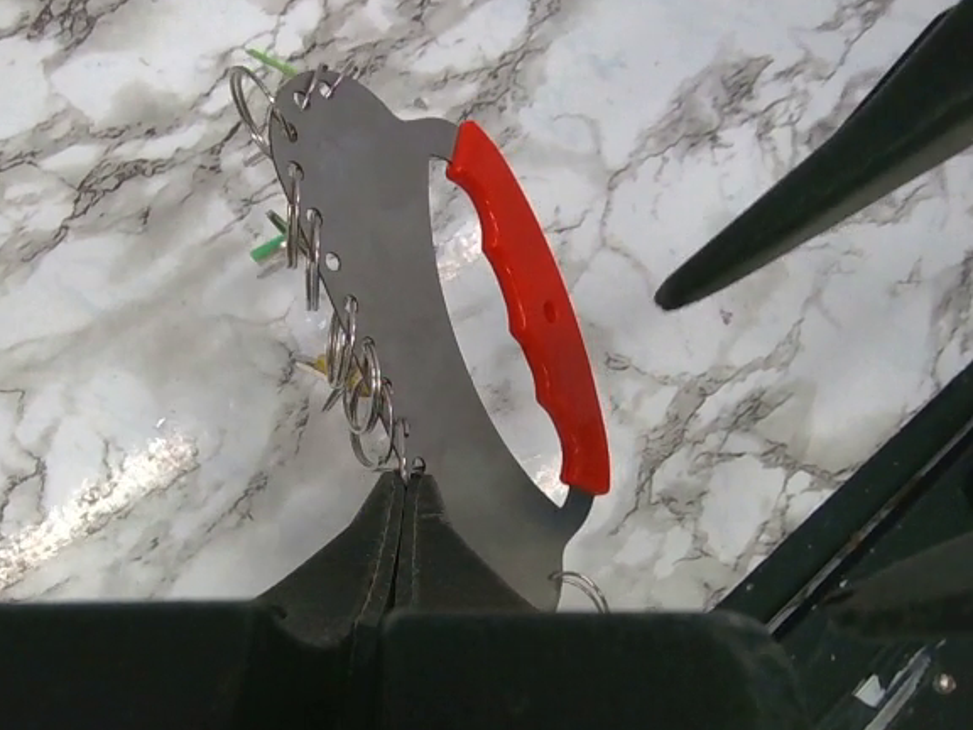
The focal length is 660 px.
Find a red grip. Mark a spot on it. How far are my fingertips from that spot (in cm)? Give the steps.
Where the fingertips would meet: pixel (408, 488), depth ≈ 14.9 cm
Red grip: pixel (543, 321), depth ≈ 19.4 cm
Forward = object depth - fingertip depth = 19.4 - 14.9 = 4.5 cm
Right of the fingertips ≈ 3.7 cm
Down from the fingertips ≈ -4.3 cm
Total distance = √(forward² + right² + down²) = √(4.5² + 3.7² + (-4.3)²) = 7.2 cm
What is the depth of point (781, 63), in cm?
36.4
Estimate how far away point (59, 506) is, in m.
0.25
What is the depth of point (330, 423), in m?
0.28
